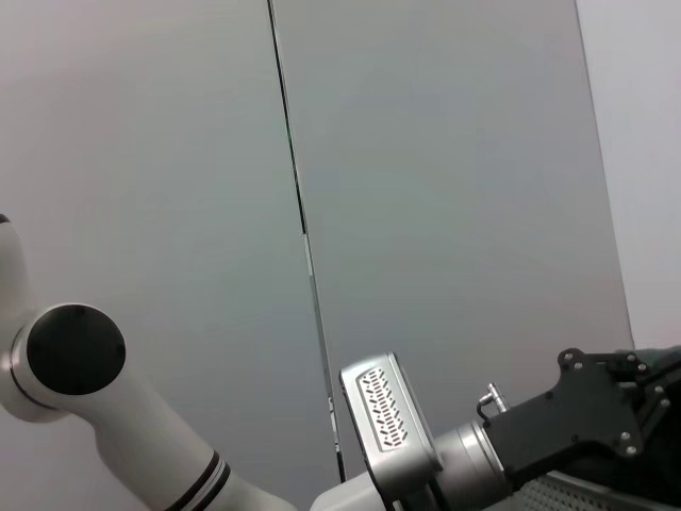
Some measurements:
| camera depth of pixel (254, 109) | 78 centimeters |
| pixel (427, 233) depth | 79 centimeters |
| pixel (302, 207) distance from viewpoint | 77 centimeters |
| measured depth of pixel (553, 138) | 83 centimeters |
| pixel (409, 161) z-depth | 80 centimeters |
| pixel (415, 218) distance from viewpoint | 79 centimeters |
